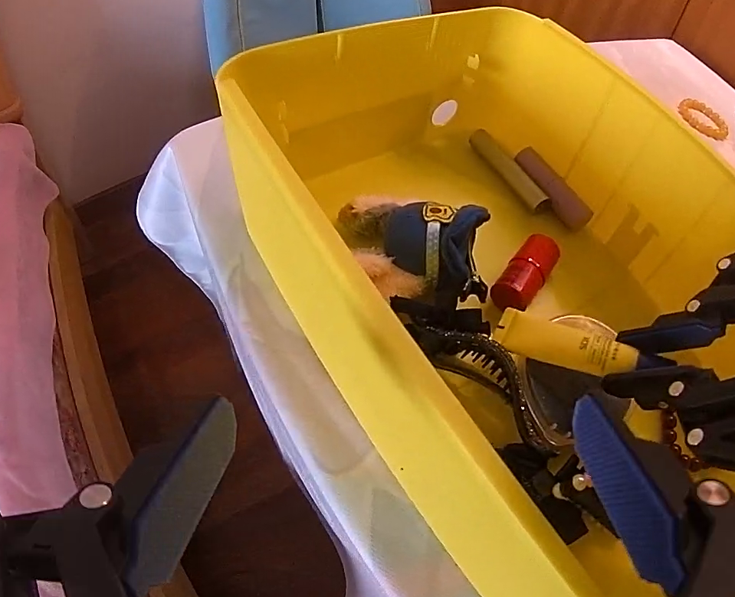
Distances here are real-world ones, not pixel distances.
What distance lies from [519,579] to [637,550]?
7.2cm

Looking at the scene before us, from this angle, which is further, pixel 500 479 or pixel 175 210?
pixel 175 210

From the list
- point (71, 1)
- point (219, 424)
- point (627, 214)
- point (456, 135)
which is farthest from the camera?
point (71, 1)

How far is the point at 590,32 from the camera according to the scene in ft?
2.44

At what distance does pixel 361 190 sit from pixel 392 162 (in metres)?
0.04

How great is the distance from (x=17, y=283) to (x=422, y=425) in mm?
656

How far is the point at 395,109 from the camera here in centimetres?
31.3

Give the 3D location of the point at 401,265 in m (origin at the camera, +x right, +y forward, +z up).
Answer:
(0.019, 0.256, 0.018)

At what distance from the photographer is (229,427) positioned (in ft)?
0.36

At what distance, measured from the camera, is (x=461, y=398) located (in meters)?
0.25

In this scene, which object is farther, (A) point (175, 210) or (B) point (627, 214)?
(A) point (175, 210)

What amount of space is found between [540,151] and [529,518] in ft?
0.98

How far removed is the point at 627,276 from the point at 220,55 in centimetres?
63.7

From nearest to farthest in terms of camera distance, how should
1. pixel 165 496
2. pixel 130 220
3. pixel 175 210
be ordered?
1. pixel 165 496
2. pixel 175 210
3. pixel 130 220

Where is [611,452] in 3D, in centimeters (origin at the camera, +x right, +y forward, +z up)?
(5.2, 8.8, -3.4)

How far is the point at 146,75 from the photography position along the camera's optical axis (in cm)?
96.7

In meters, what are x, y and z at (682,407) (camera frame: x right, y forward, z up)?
(0.127, 0.156, -0.047)

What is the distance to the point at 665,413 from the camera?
24.6 centimetres

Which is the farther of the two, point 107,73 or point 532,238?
point 107,73

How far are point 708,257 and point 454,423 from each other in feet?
0.76

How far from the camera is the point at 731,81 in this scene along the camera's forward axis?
0.55 meters

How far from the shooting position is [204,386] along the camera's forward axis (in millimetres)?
987

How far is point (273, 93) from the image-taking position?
247mm
